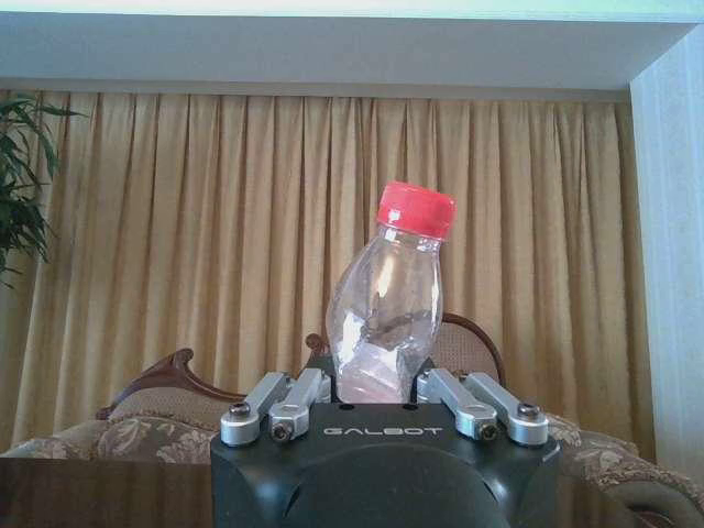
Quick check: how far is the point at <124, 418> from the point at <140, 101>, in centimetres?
188.4
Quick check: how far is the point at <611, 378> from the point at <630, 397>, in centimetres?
13.2
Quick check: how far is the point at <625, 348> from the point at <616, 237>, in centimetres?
62.4
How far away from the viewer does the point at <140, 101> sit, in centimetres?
256.4
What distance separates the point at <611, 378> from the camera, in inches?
92.2
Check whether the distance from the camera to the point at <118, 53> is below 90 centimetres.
No
